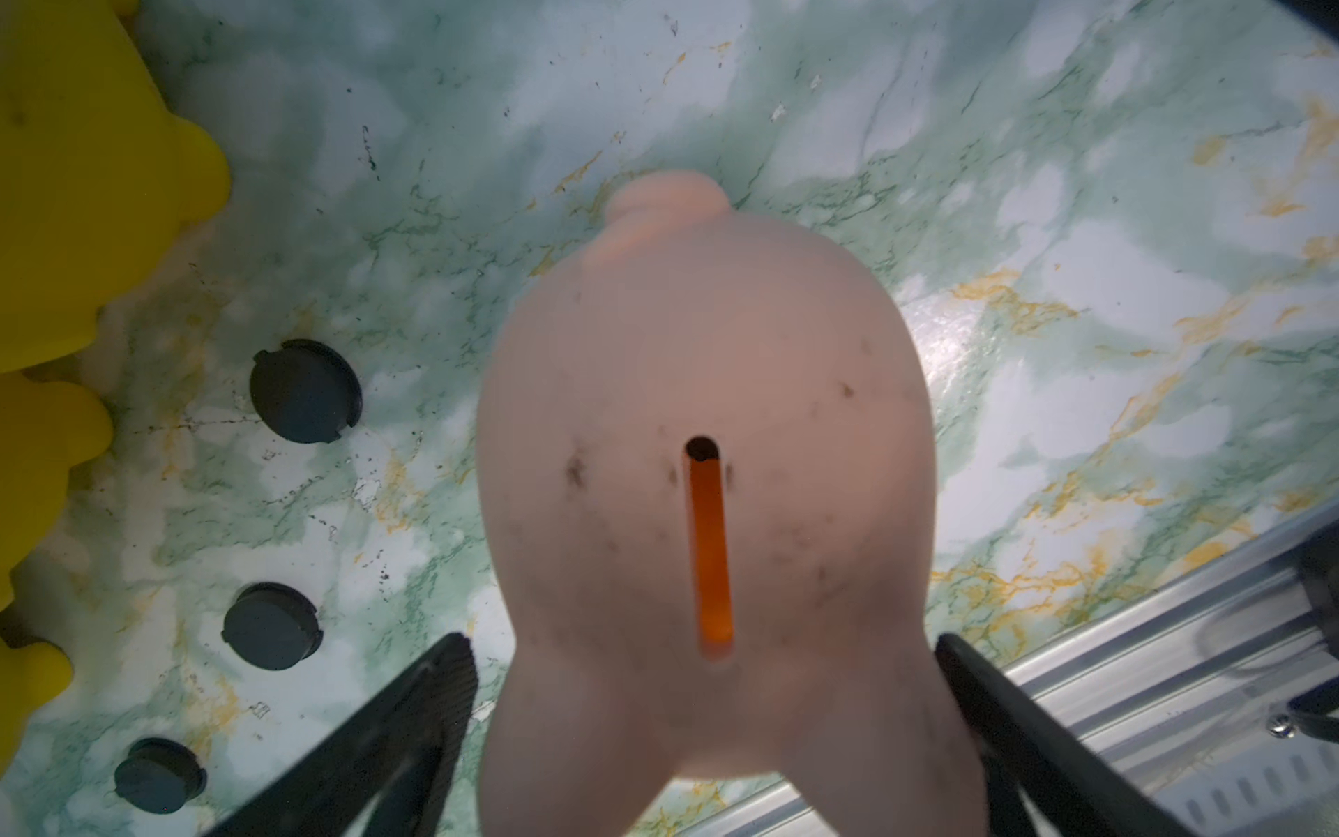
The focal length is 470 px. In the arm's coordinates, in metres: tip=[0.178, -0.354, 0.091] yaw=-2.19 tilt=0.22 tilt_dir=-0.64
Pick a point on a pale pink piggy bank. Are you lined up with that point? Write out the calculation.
Pale pink piggy bank: pixel (696, 406)
Spot straight below the gripper: (691, 659)
Offset right in the picture ≈ 0.001 m
Offset up in the picture ≈ 0.056 m
Picture right, in the arm's axes = (cos(yaw), sin(yaw)) = (cos(-2.19), sin(-2.19)) = (-0.580, -0.814)
Picture up, in the arm's axes = (-sin(yaw), cos(yaw)) = (0.814, -0.580)
Move = offset right × picture right + offset up × picture up = 0.001 × (-0.580, -0.814) + 0.056 × (0.814, -0.580) = (0.045, -0.033) m
Target = tip + move = (0.178, -0.354) + (0.045, -0.033) = (0.223, -0.387) m
Distance to move = √(0.045² + (-0.033)²) = 0.056 m
Lined up (within 0.02 m)? 0.056 ≥ 0.02, so no
